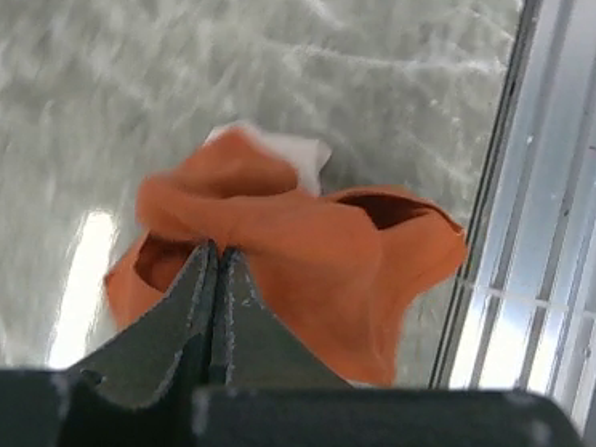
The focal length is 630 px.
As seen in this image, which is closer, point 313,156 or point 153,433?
point 153,433

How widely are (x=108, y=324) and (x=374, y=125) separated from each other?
19.1 centimetres

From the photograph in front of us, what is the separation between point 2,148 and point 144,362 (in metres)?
0.30

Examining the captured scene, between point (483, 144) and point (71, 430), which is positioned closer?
point (71, 430)

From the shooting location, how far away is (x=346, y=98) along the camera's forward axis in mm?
366

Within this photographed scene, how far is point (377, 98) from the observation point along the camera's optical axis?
369 mm

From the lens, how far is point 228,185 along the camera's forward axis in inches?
9.32

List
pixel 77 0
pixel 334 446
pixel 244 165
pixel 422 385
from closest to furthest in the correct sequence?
1. pixel 334 446
2. pixel 244 165
3. pixel 77 0
4. pixel 422 385

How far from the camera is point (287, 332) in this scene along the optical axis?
3.80 inches

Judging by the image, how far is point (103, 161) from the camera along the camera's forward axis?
34.6 centimetres

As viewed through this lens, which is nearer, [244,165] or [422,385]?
[244,165]

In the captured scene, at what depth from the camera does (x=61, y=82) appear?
34.1 cm

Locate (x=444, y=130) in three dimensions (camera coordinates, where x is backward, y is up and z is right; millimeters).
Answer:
(-376, 55, 86)

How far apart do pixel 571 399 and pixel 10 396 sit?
0.41 metres

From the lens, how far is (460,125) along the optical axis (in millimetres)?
378

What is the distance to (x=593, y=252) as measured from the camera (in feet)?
1.29

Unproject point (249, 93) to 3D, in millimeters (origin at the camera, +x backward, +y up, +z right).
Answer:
(-357, 75, -28)

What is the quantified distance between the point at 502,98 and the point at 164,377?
0.35 metres

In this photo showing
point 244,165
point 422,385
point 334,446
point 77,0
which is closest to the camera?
point 334,446

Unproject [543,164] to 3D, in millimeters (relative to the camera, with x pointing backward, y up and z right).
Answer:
(-386, 36, 147)

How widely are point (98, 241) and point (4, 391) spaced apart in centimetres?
32.8

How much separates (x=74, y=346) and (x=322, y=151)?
180mm

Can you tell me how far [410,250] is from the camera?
0.911ft
